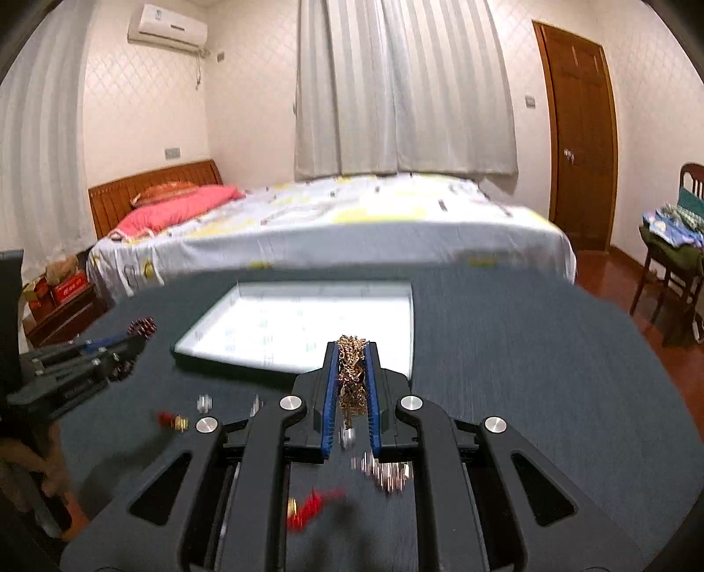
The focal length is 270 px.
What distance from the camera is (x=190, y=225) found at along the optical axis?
3.601ft

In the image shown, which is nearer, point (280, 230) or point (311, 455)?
point (311, 455)

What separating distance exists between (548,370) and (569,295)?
0.785ft

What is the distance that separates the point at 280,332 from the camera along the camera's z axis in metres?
0.395

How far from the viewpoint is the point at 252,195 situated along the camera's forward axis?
70.54 inches

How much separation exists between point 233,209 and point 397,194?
33.91 inches

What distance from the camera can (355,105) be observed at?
165.3 centimetres

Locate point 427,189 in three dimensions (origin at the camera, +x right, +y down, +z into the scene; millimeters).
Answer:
(342, -427, 1145)

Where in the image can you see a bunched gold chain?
(352, 374)

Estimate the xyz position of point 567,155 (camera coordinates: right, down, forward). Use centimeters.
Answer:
(170.2, -101.6, 145.5)

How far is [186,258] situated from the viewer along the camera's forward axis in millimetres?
795

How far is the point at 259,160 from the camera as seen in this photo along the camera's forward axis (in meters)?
2.054

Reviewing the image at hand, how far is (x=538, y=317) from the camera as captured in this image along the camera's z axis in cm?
35.9

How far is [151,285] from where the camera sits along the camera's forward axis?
861mm

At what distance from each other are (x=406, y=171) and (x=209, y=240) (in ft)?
4.993

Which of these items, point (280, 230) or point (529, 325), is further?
point (280, 230)

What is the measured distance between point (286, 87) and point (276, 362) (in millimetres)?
2237

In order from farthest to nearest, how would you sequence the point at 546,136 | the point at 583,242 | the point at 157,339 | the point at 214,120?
the point at 214,120
the point at 583,242
the point at 546,136
the point at 157,339
